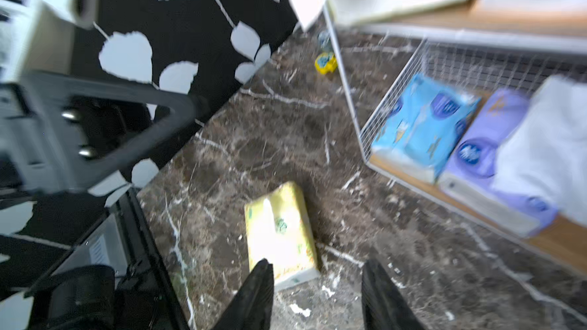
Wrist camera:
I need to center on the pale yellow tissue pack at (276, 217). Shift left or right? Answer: Left.
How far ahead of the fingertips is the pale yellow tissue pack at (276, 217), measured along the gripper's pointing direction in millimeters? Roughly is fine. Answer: 177 millimetres.
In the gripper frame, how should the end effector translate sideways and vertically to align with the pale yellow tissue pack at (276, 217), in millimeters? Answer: Left by 56 millimetres, then down by 146 millimetres.
